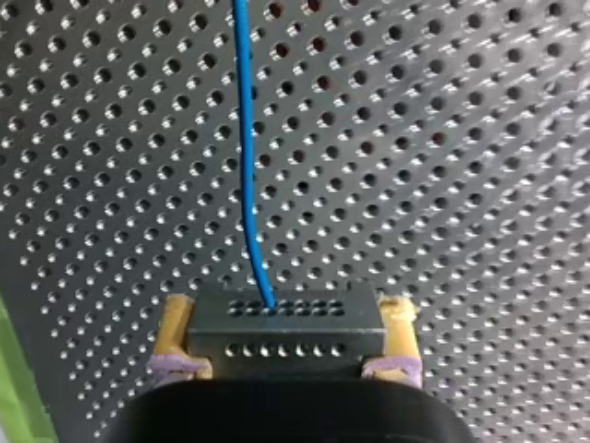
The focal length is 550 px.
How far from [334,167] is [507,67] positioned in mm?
105

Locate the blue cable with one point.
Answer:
[247,167]

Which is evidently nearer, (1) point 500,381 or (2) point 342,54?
(2) point 342,54

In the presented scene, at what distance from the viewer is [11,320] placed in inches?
15.25

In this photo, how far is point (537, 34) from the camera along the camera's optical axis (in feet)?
0.959

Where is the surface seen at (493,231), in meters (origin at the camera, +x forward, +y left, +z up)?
(0.342, -0.120, -0.006)

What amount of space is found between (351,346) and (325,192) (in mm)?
227

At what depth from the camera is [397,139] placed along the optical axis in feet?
1.062

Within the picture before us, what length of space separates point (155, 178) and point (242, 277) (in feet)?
0.281

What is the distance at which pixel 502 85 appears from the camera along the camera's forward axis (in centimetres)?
30.4

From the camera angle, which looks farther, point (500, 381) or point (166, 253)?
point (500, 381)

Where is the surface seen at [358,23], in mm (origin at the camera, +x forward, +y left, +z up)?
(293, -33, 103)

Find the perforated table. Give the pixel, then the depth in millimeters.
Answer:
[485, 185], 329 millimeters

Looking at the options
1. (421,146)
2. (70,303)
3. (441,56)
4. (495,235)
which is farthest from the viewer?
(70,303)

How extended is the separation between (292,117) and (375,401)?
25.1cm

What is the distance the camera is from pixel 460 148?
320 mm

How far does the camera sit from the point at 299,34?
0.971 ft

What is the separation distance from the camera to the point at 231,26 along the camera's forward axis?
0.295 meters

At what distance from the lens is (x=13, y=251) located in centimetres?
36.2
